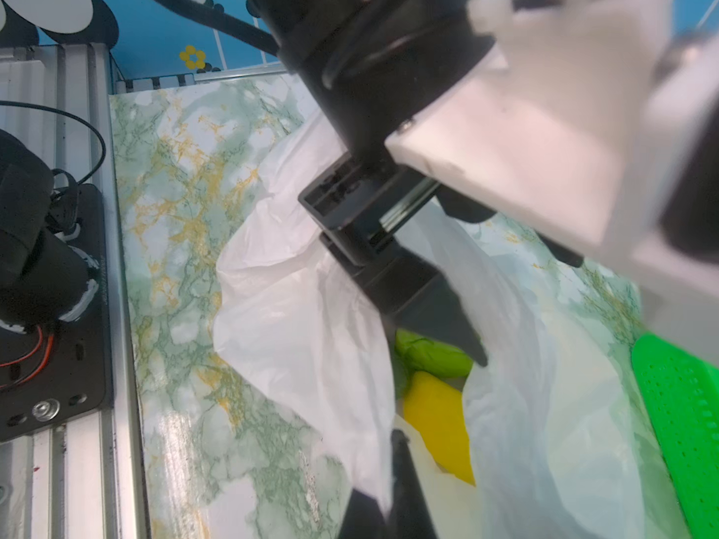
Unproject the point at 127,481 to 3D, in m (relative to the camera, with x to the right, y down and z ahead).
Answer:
(-0.163, 0.140, 0.249)

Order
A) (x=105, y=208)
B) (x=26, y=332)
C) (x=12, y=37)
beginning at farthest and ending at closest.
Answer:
(x=12, y=37) > (x=105, y=208) > (x=26, y=332)

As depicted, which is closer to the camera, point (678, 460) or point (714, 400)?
point (714, 400)

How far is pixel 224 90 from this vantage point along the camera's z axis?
417 mm

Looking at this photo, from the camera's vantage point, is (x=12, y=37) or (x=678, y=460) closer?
(x=678, y=460)

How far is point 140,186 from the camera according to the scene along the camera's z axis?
0.349 meters

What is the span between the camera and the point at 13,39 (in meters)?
0.400

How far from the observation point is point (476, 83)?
69 mm

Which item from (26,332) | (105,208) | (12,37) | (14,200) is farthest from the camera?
(12,37)

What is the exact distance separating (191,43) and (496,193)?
53.3 centimetres

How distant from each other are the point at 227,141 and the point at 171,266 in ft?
0.502

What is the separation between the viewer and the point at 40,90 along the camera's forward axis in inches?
15.09

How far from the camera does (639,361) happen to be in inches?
11.93

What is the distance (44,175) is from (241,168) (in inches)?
6.78

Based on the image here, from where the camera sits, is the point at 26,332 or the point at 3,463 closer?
the point at 3,463

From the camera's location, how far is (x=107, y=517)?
0.240m

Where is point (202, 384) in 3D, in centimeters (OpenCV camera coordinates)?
(-12.5, 8.7, 27.8)

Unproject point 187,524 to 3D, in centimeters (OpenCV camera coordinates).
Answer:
(-11.8, 16.4, 24.1)

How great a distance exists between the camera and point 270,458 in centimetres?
26.0

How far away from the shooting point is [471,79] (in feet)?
0.231

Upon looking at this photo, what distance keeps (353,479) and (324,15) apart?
4.16 inches

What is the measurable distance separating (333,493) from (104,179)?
0.352 metres
